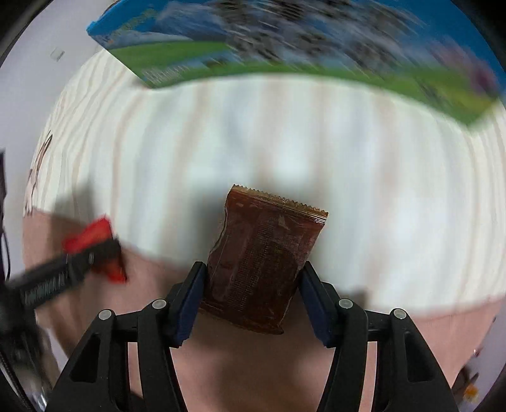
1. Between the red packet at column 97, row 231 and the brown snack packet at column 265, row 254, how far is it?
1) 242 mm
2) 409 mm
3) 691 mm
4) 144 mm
4)
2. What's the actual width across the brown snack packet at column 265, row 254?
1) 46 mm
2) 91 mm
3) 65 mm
1)
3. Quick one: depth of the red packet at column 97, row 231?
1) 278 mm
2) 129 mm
2)
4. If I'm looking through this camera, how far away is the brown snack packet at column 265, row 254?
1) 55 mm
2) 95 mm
2)
